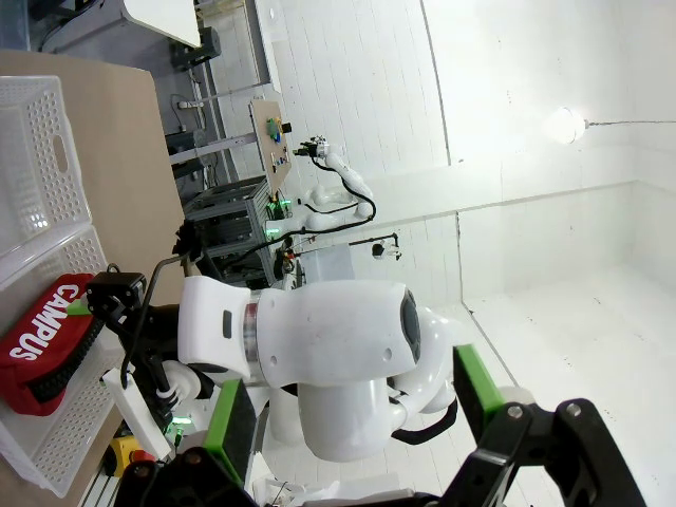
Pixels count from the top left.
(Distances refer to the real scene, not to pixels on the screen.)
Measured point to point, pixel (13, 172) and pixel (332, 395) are 0.48 m apart.
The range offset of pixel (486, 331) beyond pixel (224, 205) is 1.66 m.
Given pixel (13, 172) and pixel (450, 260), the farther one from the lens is pixel (450, 260).
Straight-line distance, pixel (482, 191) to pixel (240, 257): 2.92 m.
